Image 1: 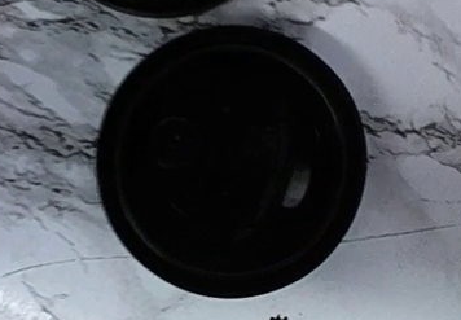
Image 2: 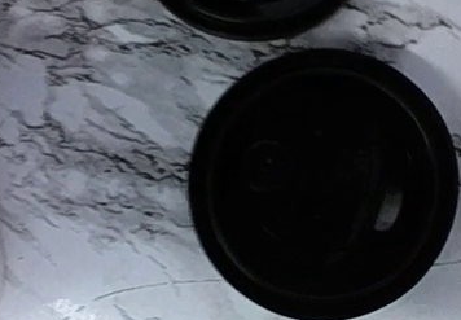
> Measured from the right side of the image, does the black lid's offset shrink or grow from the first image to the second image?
shrink
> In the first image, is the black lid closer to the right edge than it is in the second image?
no
